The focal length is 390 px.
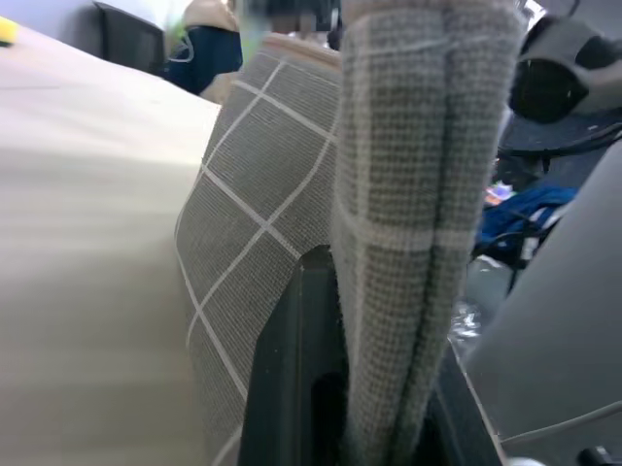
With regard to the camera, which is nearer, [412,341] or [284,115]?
[412,341]

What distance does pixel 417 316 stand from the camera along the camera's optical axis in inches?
2.23

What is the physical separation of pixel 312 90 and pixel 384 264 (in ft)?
0.275

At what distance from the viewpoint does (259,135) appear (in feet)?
0.450

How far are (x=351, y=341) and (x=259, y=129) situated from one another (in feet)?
0.323

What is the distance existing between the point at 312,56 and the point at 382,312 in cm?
10.1

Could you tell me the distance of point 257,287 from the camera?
10.9 centimetres

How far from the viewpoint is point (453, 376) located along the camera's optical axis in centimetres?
6.2

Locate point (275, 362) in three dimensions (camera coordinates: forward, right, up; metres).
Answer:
(0.061, -0.006, -0.021)

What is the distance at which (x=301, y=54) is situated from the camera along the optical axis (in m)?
0.132

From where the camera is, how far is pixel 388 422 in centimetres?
5.8

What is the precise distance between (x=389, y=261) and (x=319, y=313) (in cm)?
1.6

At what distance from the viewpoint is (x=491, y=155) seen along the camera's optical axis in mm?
54

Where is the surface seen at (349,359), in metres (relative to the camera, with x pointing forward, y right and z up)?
(0.061, 0.006, -0.020)

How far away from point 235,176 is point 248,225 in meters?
0.027

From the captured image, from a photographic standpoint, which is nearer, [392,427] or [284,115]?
[392,427]

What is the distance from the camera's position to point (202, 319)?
0.421 ft

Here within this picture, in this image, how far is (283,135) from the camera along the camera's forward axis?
0.414 feet

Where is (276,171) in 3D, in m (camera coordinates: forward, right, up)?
(0.122, -0.011, 0.020)

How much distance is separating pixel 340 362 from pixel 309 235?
4.5cm
